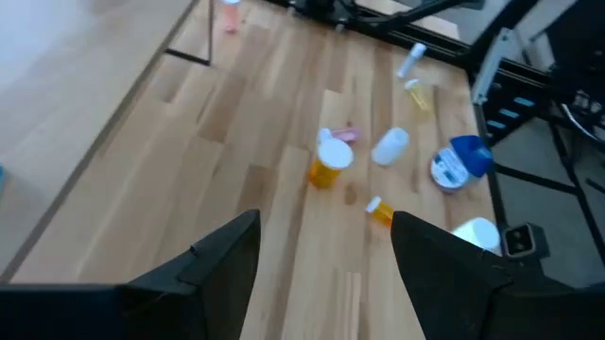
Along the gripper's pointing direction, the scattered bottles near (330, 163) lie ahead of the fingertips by 10.8 in.
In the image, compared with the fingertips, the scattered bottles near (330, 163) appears higher.
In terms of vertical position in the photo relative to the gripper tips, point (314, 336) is further down.
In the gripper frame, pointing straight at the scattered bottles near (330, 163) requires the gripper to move down.
